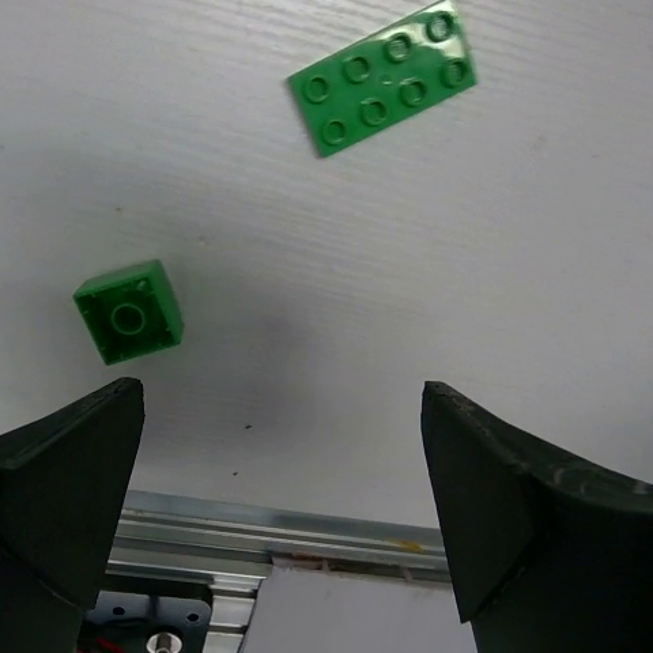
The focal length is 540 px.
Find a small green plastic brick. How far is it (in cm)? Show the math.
Location: (412, 64)
Edges: (304, 118), (464, 39)
Size in pixels = sqrt((464 - 304)^2 + (118 - 39)^2) = 178 px
Physical size: about 6.4 cm
Distance from the camera = focal length * physical size / size in pixels = 540 * 6.4 / 178 = 19.4 cm
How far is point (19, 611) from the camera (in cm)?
8.5
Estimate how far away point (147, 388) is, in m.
0.245
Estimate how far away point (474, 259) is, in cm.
23.4
